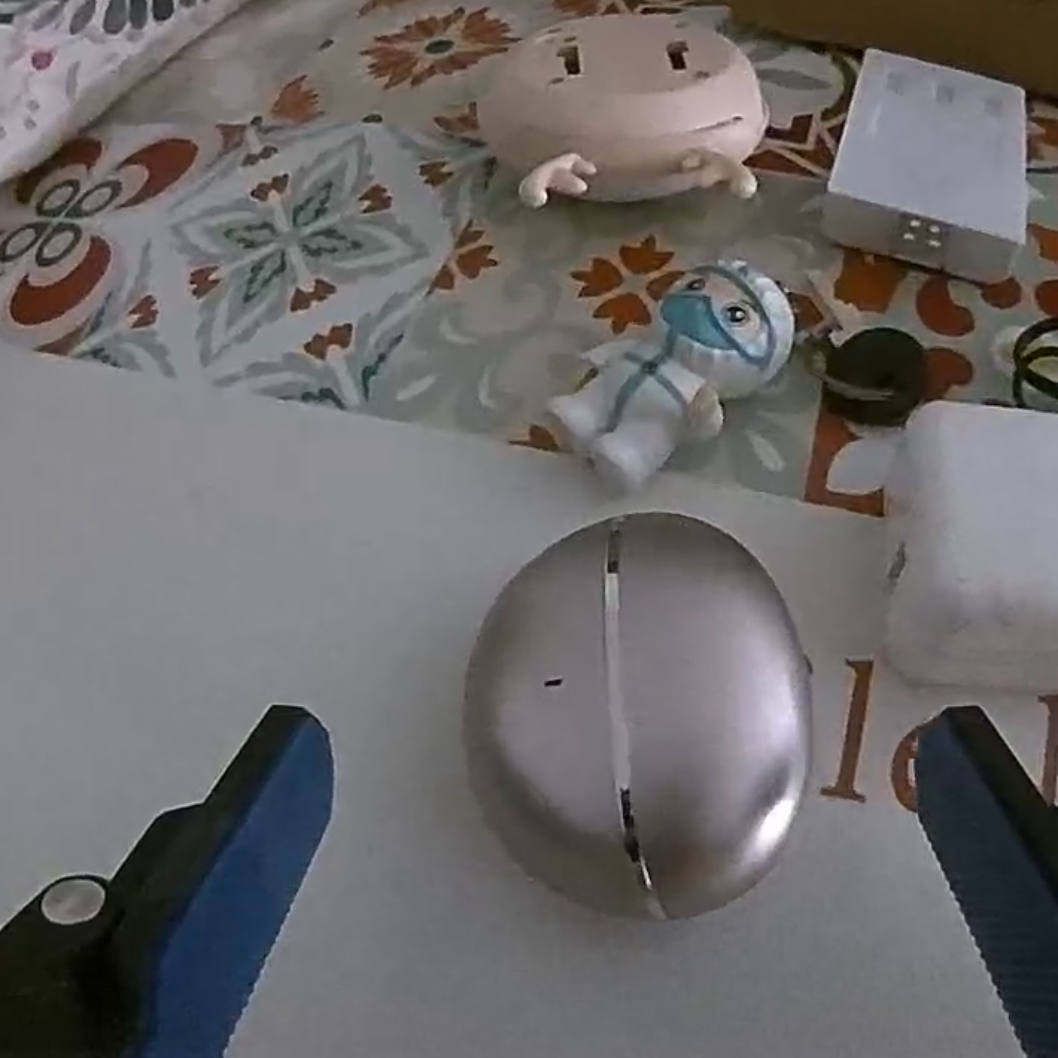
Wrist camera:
Side to side, the width of the silver egg-shaped case is about 2.0 in.
The range from the camera to the white counter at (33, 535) is 6.9 in.
Measured in 3D, the distance from the flat white box at (930, 151) to the small white-and-blue figurine at (684, 376) is 3.9 in.
Seen from the camera, of the small white-and-blue figurine and the white square charger the further one is the small white-and-blue figurine.
